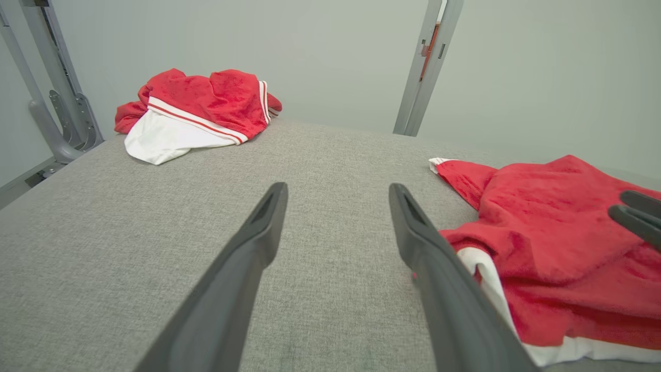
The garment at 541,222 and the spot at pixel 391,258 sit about 143 millimetres from each other.
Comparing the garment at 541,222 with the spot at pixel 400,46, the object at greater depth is the spot at pixel 400,46.
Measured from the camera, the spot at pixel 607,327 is 169 millimetres away.
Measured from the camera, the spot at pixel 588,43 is 597 millimetres away.
